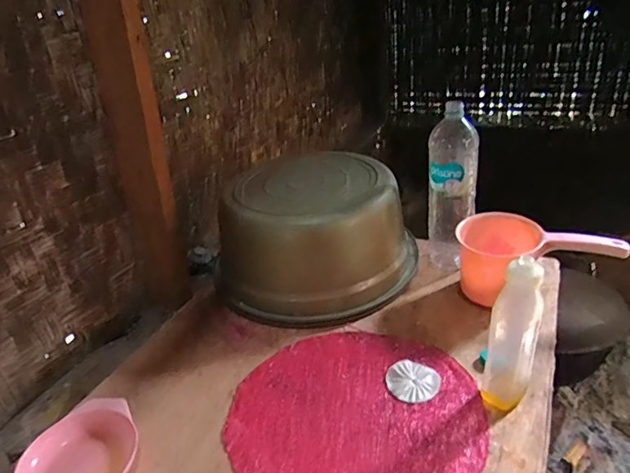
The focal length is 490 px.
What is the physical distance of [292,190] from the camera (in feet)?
2.956

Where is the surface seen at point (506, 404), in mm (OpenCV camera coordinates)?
(258, 227, 663)

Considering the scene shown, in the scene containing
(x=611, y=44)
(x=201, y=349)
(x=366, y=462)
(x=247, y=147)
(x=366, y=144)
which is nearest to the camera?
(x=366, y=462)

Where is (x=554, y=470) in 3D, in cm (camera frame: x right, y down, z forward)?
(77.2, 75.4, 158.7)

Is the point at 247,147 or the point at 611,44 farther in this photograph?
the point at 611,44

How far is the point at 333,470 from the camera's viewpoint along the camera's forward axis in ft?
2.023

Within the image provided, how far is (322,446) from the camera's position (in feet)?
2.123

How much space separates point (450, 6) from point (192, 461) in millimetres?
1745

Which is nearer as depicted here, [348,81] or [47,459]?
[47,459]

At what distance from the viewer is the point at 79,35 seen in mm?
819

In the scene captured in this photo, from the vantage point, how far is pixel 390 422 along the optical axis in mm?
671

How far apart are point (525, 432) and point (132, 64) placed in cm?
81.1

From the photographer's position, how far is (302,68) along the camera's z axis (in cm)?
150.5

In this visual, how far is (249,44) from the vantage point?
1.248 m

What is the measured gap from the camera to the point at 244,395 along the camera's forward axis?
2.433 ft

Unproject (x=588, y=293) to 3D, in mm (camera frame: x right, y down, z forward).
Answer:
(914, 192, 1644)

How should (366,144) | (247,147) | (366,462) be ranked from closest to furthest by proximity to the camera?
(366,462), (247,147), (366,144)

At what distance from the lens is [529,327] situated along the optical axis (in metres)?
0.602

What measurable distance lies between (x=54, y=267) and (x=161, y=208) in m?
0.216

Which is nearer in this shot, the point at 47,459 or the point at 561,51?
the point at 47,459

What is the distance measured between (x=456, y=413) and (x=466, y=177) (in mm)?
408

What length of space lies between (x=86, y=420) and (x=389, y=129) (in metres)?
1.680

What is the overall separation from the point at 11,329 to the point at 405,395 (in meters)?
0.660
